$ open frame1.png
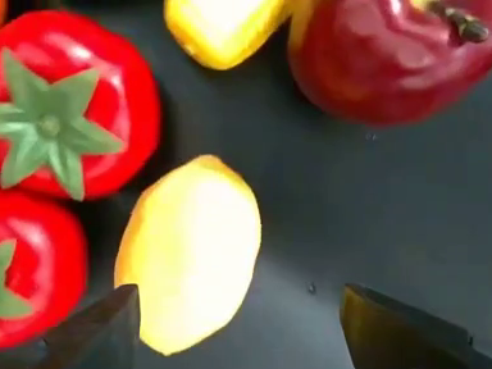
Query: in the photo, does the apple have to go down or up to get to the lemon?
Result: down
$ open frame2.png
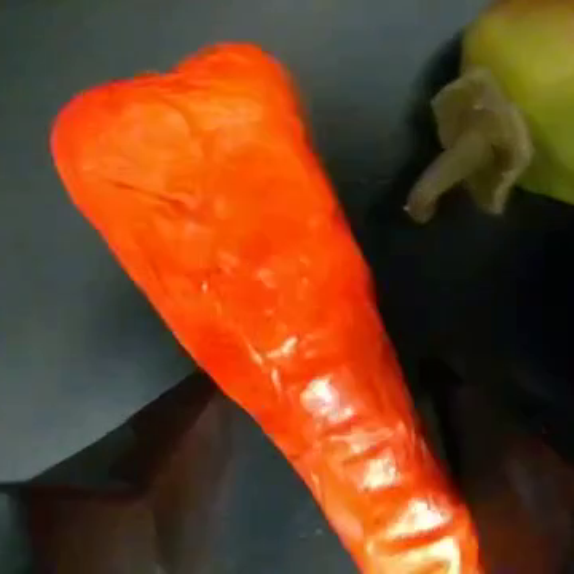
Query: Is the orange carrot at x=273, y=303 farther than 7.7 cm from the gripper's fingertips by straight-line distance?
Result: No
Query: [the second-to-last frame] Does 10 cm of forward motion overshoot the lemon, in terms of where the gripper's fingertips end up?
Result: Yes
